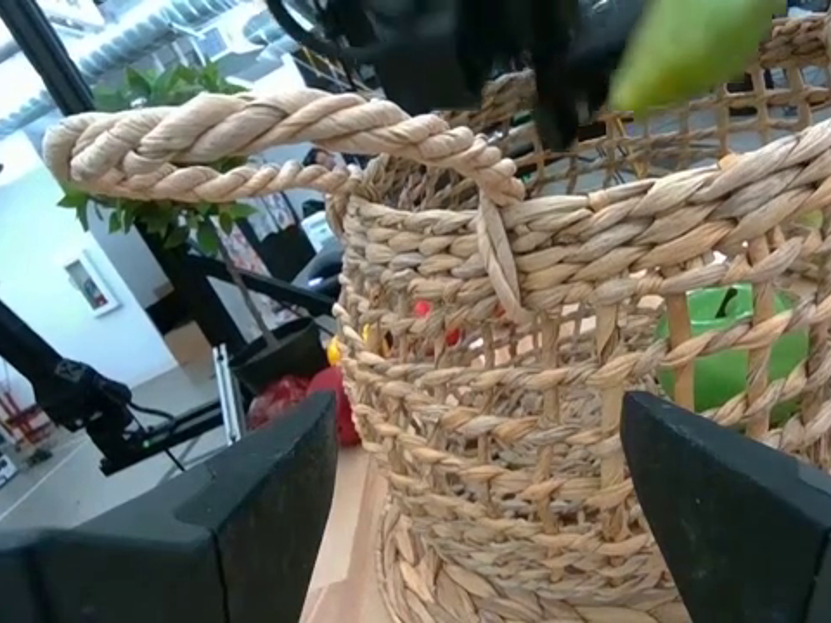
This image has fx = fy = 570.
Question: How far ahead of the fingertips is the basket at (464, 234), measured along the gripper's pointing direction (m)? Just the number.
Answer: 0.061

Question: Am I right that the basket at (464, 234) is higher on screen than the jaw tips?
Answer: yes

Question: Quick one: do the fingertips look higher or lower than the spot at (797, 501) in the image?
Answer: higher

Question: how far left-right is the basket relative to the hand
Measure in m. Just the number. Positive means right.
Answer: -0.003

